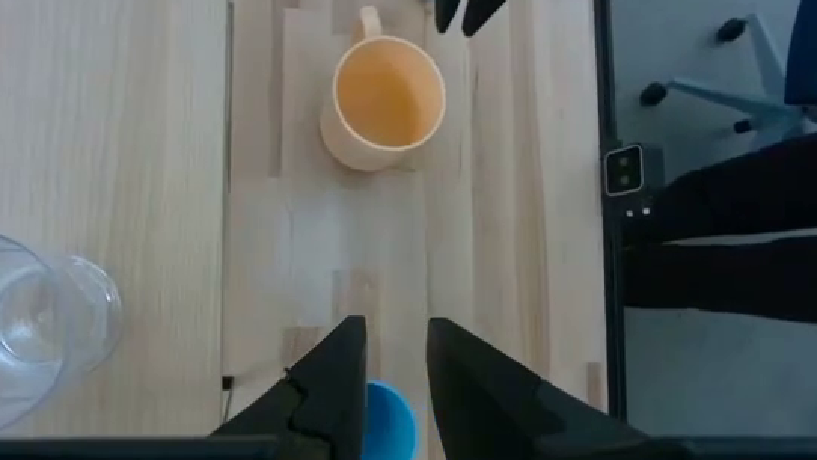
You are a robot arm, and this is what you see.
Measure the gap from the fingertips to the handle.
1. 15 cm
2. 32 cm
3. 7 cm
4. 3 cm
2
fingertips to the orange mug under 90 cm?
1. No
2. Yes
2
Straight-line distance, gripper fingertips to the blue cup?
1. 54 cm
2. 13 cm
3. 27 cm
3
